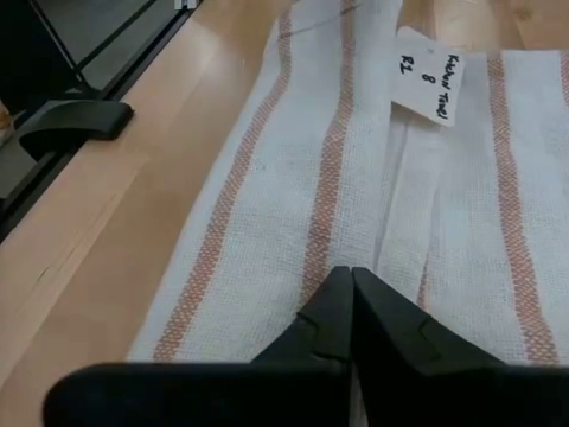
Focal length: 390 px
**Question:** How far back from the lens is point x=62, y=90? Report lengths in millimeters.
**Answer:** 2154 mm

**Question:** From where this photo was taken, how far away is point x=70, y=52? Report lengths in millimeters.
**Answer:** 2200 mm

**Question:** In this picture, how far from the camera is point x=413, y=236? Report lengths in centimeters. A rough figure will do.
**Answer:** 13 cm

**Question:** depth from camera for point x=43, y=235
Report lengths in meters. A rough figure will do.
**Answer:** 0.17 m

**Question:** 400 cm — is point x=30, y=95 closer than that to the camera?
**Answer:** yes

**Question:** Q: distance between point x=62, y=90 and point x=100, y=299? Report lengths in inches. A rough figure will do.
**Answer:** 95 in

